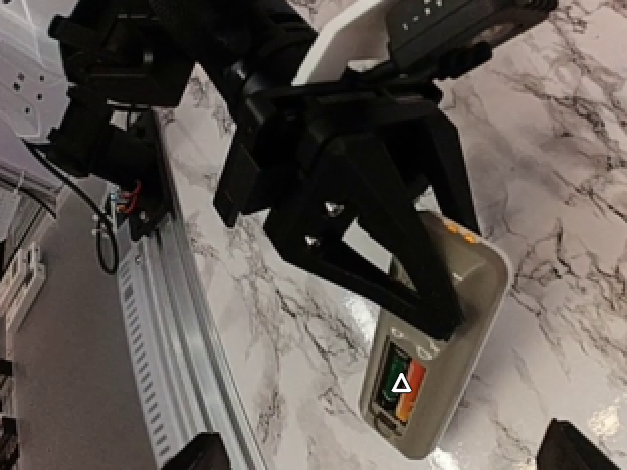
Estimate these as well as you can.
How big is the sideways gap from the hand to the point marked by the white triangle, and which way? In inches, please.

right by 0.4 inches

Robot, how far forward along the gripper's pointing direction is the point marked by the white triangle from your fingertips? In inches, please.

approx. 3.6 inches

